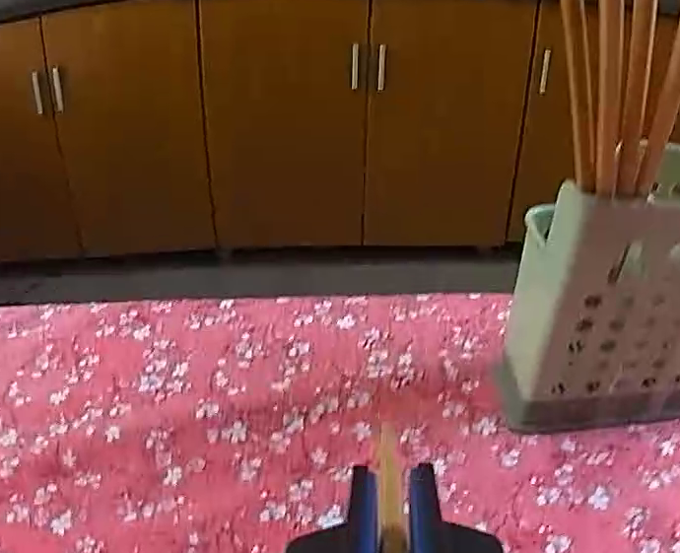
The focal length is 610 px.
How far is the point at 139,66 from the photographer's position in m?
1.282

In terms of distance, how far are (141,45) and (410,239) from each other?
828 millimetres

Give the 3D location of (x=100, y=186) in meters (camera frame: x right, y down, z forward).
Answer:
(-0.608, -0.235, 1.443)

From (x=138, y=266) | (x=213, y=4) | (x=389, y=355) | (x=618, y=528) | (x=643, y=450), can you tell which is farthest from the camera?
(x=138, y=266)

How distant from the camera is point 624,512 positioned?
0.254 metres

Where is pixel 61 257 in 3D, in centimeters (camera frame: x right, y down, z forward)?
(-77.1, -6.5, 155.4)

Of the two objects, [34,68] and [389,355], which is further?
[34,68]

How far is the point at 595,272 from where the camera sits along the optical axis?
0.795ft

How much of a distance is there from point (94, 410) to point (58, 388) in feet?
0.112

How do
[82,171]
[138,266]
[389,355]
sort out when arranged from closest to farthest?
[389,355]
[82,171]
[138,266]

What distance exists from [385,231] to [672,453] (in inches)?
50.69

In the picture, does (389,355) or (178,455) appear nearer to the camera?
(178,455)

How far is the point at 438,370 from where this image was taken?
1.122ft

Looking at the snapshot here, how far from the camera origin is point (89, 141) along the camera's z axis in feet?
4.501

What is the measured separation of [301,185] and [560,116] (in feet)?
2.153

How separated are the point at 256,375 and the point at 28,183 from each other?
1.364 metres

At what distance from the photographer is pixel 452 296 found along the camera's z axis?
1.330 feet

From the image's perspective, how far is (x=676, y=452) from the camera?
0.285 meters

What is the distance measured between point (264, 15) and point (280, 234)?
0.559 metres

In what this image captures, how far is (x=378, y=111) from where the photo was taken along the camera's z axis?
1371 millimetres

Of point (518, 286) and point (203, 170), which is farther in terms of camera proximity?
point (203, 170)

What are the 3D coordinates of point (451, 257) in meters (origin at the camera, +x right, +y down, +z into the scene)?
(0.302, -0.053, 1.626)

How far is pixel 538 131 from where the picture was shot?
1401 millimetres
